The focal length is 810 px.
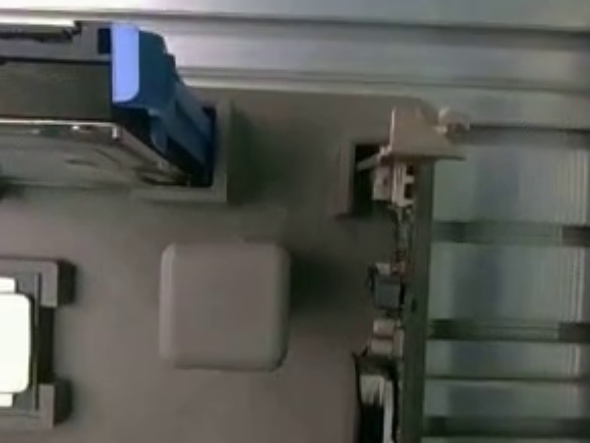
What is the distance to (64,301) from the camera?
12.49 inches

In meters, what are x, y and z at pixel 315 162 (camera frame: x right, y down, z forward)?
(0.008, -0.023, 0.321)

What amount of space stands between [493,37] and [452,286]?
0.336 feet

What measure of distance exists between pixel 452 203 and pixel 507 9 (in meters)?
0.082

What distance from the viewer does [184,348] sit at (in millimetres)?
180

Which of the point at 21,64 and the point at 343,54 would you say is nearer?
the point at 21,64

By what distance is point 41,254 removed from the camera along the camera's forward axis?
1.050ft

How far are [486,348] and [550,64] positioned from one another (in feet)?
0.389

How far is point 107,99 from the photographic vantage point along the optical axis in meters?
0.171

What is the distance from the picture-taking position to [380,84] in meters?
0.329

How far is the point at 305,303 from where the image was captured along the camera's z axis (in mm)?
320

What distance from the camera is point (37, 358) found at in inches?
12.20

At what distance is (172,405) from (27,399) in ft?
0.181

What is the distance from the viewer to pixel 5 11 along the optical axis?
33.4 centimetres

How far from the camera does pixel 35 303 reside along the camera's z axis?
30.9 cm

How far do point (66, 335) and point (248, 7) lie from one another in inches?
5.92

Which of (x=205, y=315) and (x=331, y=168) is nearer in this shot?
(x=205, y=315)

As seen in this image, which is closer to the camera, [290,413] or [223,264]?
[223,264]

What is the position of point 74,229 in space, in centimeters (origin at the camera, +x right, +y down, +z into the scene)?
(-8.7, 0.4, 32.0)

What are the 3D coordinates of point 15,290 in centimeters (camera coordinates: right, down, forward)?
(-10.7, 2.7, 30.9)

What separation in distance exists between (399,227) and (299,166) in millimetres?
73
